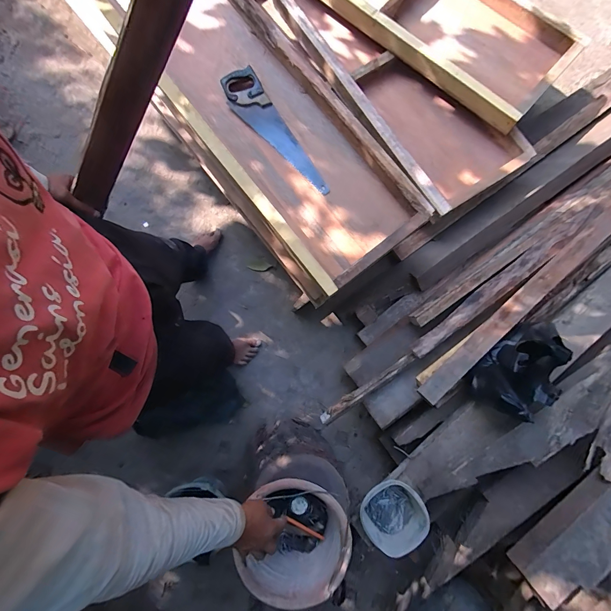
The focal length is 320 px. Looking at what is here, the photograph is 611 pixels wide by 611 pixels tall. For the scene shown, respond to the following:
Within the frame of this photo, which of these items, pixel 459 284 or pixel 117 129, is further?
pixel 459 284

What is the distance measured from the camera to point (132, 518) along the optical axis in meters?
0.353

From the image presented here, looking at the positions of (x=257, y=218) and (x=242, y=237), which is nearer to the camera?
(x=257, y=218)

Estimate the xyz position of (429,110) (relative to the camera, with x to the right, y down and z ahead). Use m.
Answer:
(0.454, -0.713, 1.157)

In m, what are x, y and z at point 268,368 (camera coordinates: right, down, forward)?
(-0.144, 0.245, 1.240)

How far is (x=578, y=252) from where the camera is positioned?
1003mm

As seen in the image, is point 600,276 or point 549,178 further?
point 549,178

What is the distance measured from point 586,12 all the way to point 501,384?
5.390ft

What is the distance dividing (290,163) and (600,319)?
109.7cm

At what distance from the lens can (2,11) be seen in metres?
1.383

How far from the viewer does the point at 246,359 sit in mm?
1239

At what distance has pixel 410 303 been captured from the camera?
1205mm

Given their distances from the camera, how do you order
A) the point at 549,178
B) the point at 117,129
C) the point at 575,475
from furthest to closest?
the point at 549,178 > the point at 575,475 > the point at 117,129

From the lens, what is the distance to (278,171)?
1022 millimetres

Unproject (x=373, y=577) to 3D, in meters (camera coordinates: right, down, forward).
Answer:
(0.253, 1.005, 1.169)

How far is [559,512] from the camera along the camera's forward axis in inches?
32.39

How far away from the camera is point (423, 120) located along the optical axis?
45.86 inches

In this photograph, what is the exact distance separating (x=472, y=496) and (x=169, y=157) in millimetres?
1722

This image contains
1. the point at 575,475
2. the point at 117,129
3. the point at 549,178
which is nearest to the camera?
the point at 117,129

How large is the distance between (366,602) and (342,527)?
742 millimetres

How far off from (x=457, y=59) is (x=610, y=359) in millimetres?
1110

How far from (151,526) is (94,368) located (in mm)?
201

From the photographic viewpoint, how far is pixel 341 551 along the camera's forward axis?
0.700 metres
